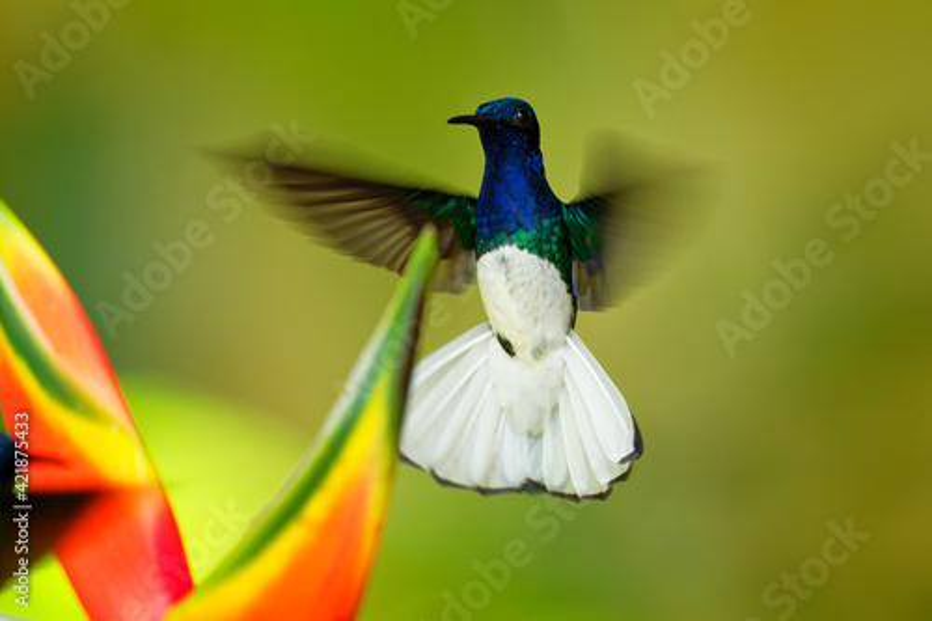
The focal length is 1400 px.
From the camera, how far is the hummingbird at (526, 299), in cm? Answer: 33.9cm
